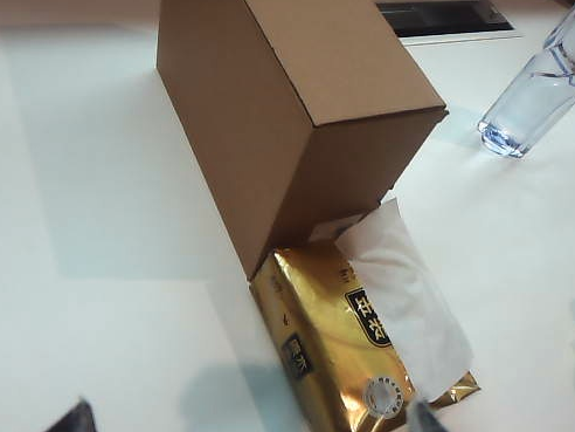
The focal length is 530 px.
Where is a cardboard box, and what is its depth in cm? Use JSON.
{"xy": [306, 108], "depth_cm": 27.1}
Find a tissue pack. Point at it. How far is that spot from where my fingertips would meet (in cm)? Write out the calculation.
Where the fingertips would meet: pixel (250, 422), depth ≈ 9.5 cm
Tissue pack: pixel (347, 375), depth ≈ 32.1 cm
Ahead = object depth - fingertip depth = 32.1 - 9.5 = 22.6 cm
Right of the fingertips ≈ 3.7 cm
Down from the fingertips ≈ 6.2 cm
Total distance = sqrt(ahead^2 + right^2 + down^2) = sqrt(22.6^2 + 3.7^2 + 6.2^2) = 23.7 cm
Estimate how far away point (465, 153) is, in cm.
57.0
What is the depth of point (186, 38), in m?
0.41
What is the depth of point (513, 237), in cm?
52.0
